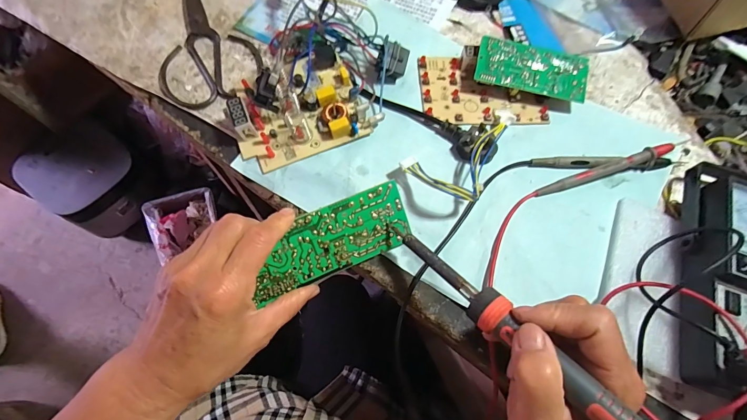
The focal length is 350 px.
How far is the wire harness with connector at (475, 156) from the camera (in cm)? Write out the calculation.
Edges: (399, 166), (508, 124)
Actual size ≈ 10.8 cm
Size in pixels = √((508 - 399)² + (166 - 124)²) = 117 px
Depth = focal length × actual size / size in pixels = 350 × 10.8 / 117 = 32.3 cm
